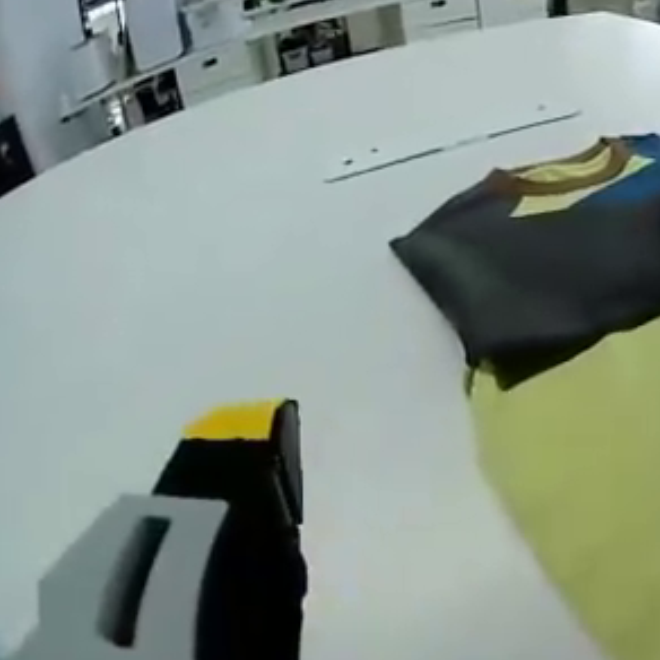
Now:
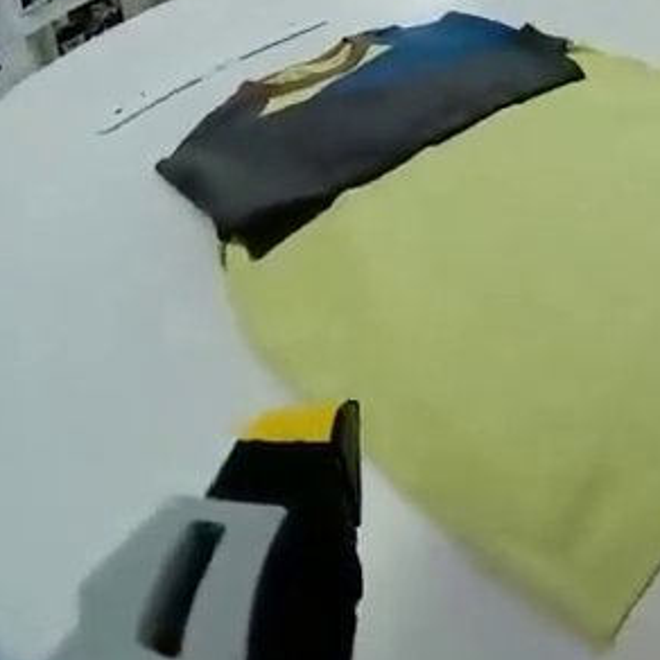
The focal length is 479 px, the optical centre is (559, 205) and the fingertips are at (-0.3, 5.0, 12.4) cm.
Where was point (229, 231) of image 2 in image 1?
[478, 353]
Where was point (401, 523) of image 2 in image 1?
out of view
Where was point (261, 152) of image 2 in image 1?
[515, 264]
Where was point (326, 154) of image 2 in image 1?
[589, 287]
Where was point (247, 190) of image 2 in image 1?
[501, 308]
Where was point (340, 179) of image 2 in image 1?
[604, 321]
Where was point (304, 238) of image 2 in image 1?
[559, 379]
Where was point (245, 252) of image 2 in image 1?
[493, 380]
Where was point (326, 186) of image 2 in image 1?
[589, 326]
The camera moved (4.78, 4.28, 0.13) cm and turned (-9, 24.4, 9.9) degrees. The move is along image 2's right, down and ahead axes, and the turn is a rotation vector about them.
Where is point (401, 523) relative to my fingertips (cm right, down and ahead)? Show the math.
Same point in image 1: out of view, so can't triangulate
Depth ≈ 13.2 cm
Right of the camera ≈ -5.5 cm
Down from the camera ≈ 11.0 cm
Offset = (right, down, depth) - fingertips = (-5.5, 11.0, 13.2) - (-0.3, 5.0, 12.4) = (-5.2, 6.0, 0.8) cm
Between the fingers? no
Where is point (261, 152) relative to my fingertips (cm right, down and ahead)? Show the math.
Same point in image 1: (515, 264)
Lens distortion: too large to triangulate
Depth ≈ 27.2 cm
Right of the camera ≈ -19.8 cm
Down from the camera ≈ -3.5 cm
Offset = (right, down, depth) - fingertips = (-19.8, -3.5, 27.2) - (-0.3, 5.0, 12.4) = (-19.5, -8.5, 14.8) cm
Between the fingers? no
